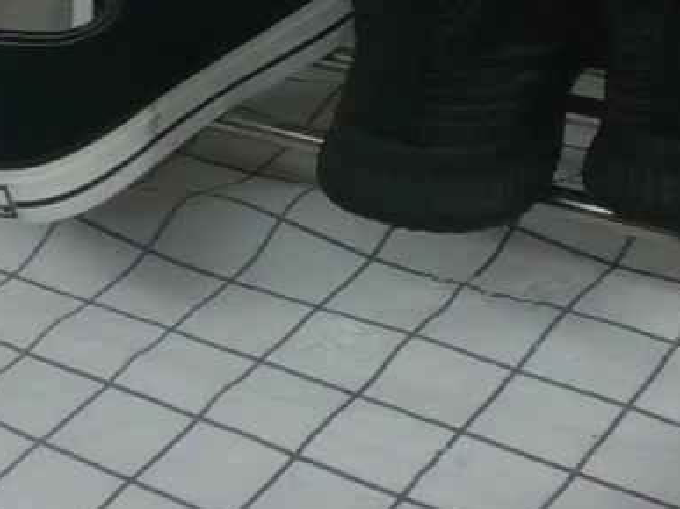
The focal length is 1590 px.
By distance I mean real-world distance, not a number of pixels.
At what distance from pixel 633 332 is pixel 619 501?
92 millimetres

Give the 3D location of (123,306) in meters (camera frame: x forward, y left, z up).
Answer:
(0.688, 0.094, -0.023)

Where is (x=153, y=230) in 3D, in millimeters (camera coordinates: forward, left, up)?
(732, 86, 11)

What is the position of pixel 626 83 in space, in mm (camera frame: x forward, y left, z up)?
(544, -97, 58)

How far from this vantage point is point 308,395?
2.029 feet

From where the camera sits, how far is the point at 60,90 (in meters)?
0.558

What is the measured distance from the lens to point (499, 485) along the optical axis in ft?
1.846

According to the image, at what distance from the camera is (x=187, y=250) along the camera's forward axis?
71.4 cm

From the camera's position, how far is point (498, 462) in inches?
22.57

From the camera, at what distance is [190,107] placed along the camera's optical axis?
0.595 m

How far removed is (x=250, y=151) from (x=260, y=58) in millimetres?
167

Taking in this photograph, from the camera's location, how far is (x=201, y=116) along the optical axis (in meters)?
0.600

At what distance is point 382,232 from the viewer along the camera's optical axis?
70.2 cm

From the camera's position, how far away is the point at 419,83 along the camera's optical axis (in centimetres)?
54.8
